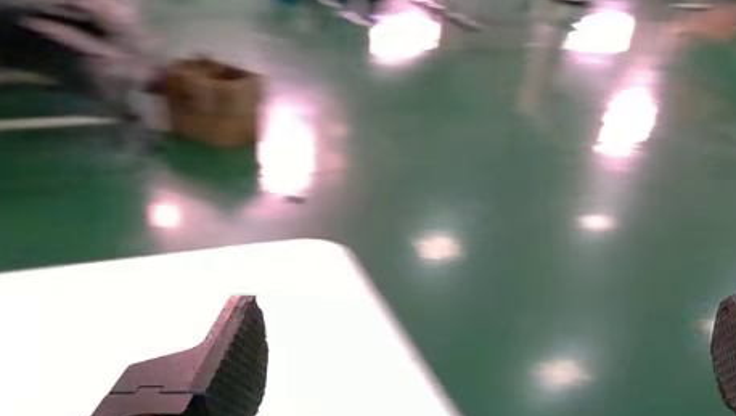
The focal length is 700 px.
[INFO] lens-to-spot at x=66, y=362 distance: 86 centimetres
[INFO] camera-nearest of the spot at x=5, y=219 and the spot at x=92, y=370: the spot at x=92, y=370
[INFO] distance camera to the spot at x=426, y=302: 215 centimetres
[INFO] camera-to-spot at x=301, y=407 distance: 82 centimetres
